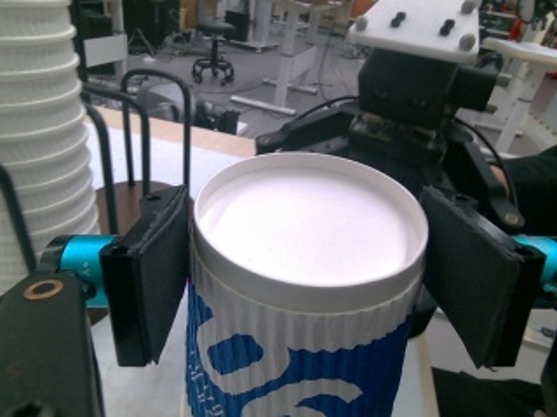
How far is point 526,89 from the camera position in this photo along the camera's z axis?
2.52m

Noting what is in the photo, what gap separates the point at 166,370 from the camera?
0.759ft

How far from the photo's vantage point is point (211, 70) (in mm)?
3371

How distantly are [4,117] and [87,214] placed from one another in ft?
0.26

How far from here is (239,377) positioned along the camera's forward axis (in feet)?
0.28

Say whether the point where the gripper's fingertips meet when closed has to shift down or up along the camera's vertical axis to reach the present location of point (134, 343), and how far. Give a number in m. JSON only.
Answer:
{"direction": "down", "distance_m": 0.020}

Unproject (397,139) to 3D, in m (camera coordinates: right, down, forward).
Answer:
(0.059, -0.034, 0.188)

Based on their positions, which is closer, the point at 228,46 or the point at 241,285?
the point at 241,285

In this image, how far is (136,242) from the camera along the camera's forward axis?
7.4 centimetres

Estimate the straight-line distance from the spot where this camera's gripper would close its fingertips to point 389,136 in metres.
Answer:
0.10

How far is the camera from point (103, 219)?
330 millimetres

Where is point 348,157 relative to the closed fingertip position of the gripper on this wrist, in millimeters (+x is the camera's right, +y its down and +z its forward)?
(30, -34, 85)

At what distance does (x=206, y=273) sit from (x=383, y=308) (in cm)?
3.9

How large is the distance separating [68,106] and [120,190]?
0.18 metres

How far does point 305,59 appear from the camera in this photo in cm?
290.8

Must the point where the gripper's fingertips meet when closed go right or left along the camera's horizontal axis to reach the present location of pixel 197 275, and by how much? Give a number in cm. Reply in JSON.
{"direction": "left", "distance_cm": 2.6}

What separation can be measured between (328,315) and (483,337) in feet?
0.11

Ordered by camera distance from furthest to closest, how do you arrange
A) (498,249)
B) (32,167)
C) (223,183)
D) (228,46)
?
(228,46)
(32,167)
(223,183)
(498,249)

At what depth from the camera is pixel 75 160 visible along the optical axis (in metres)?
0.21

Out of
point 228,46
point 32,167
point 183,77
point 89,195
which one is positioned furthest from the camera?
point 228,46

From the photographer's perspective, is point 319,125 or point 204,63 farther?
point 204,63

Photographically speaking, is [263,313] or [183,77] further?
[183,77]

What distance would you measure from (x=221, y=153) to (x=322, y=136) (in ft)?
1.07

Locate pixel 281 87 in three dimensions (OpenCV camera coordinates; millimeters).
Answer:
(17, -862, 2690)

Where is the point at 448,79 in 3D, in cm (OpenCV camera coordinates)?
(7.3, -5.6, 16.4)

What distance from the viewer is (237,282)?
0.08m

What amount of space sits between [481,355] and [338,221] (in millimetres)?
42
